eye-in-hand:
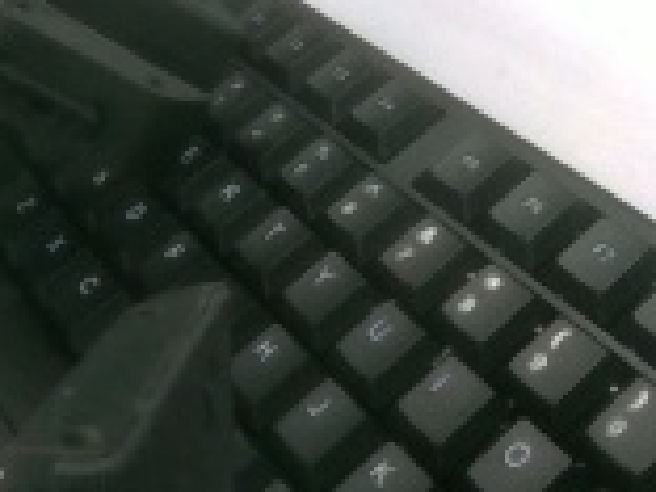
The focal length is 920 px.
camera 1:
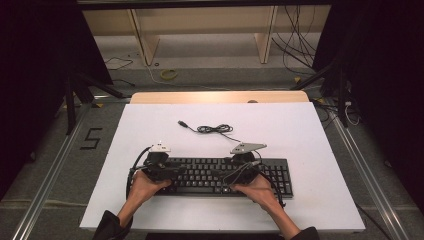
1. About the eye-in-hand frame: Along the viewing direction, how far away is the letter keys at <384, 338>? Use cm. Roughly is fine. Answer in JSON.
{"estimate_cm": 17}
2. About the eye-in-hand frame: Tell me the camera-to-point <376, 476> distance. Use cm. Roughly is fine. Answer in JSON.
{"estimate_cm": 16}
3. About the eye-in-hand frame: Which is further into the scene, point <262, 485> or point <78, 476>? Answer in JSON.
{"estimate": "point <262, 485>"}
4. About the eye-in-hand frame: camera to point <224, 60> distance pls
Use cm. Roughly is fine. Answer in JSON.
{"estimate_cm": 22}
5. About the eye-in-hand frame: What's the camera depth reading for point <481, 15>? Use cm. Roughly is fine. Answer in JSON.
{"estimate_cm": 26}
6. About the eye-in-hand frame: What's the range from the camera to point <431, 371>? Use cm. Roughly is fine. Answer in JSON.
{"estimate_cm": 17}
